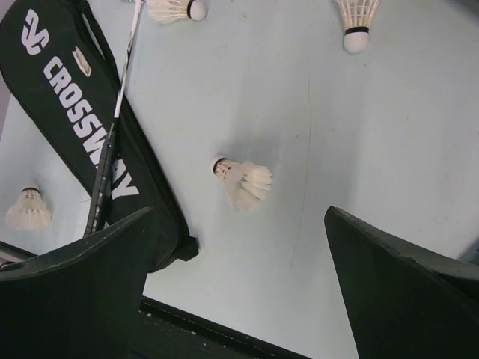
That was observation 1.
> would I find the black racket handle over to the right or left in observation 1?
left
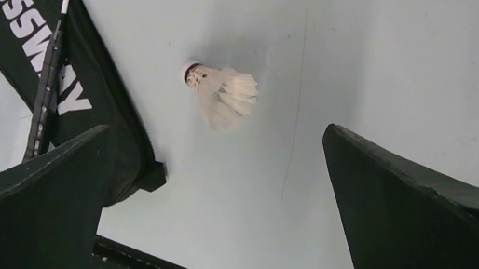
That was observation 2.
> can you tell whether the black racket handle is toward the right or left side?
left
